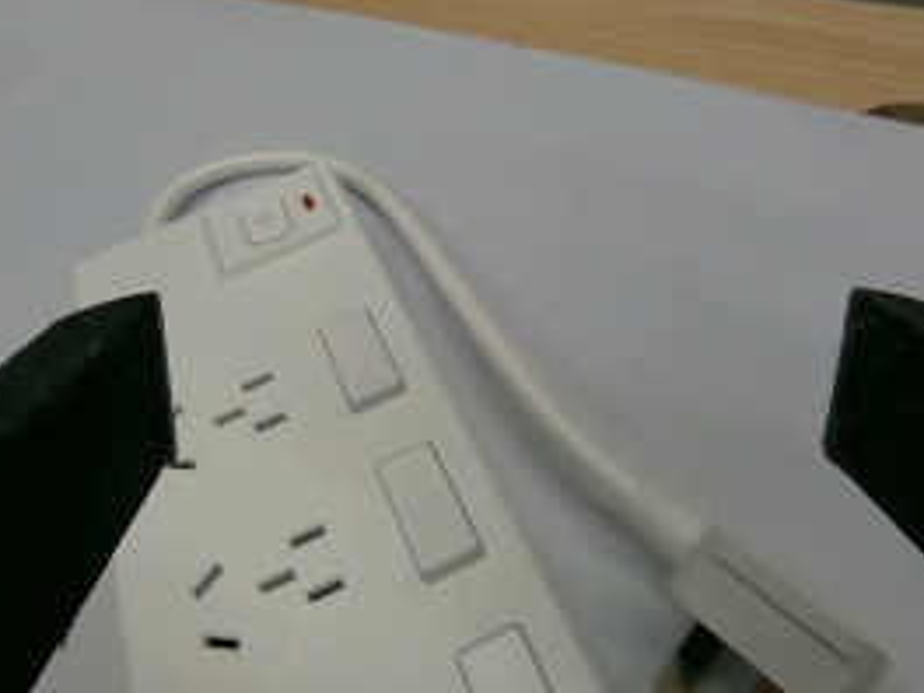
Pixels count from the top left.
Measure longest side of the switch near (x=442, y=537).
=> 28 mm
the switch near (x=442, y=537) how wide
=> 13 mm
